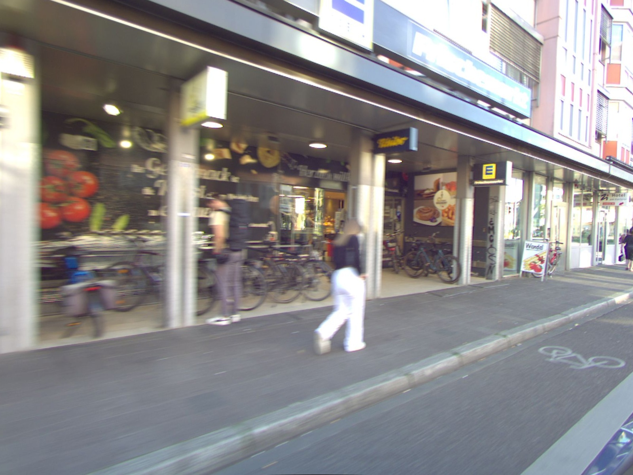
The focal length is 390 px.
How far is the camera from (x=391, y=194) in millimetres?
13181

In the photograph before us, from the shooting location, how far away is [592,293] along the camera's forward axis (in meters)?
9.01

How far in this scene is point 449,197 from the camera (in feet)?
37.5

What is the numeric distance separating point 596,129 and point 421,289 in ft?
40.8

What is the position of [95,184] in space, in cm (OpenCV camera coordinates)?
(-391, -91, 695)

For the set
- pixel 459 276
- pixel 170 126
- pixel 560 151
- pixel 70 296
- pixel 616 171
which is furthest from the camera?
pixel 616 171

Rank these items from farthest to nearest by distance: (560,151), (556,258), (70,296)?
(556,258)
(560,151)
(70,296)

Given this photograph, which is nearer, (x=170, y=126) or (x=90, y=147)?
(x=170, y=126)

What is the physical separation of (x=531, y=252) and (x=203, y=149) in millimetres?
9234

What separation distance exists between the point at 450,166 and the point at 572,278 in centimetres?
467

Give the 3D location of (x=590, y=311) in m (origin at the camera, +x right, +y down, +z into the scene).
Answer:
(5.26, 1.36, 7.53)

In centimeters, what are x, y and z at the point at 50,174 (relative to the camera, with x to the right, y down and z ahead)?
(-441, -100, 650)

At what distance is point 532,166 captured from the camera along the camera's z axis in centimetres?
1117

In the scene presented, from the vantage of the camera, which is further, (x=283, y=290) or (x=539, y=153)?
(x=539, y=153)

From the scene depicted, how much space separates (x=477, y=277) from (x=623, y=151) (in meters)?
10.5

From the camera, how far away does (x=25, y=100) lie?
3.86 metres

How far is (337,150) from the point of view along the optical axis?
9573mm

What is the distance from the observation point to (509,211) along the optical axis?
41.5 feet

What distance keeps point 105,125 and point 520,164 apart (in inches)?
403

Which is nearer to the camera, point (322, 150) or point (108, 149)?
point (108, 149)

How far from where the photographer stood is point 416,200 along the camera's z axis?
12.3 m

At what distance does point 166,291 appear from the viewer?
4.98 m

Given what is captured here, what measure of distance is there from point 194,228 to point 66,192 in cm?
323
